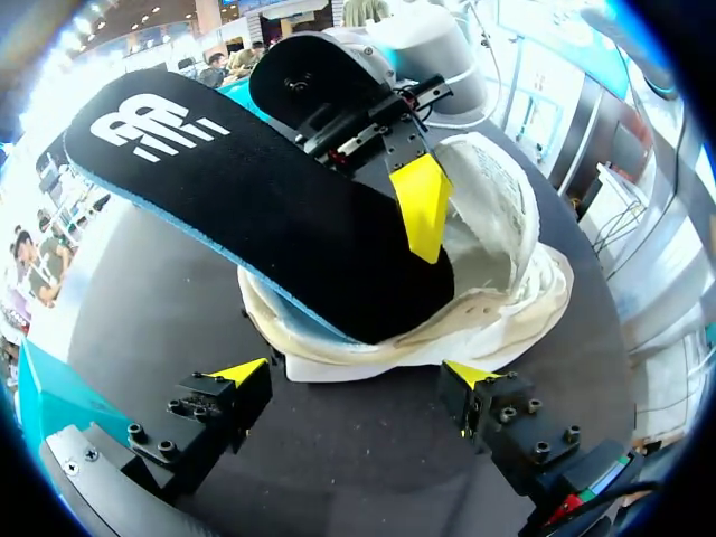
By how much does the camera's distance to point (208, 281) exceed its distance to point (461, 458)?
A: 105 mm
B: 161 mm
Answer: A
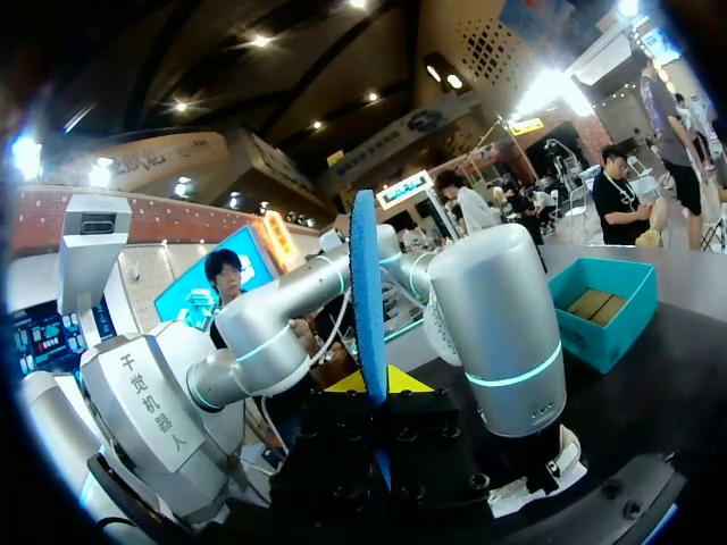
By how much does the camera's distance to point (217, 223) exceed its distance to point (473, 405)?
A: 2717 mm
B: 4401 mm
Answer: A
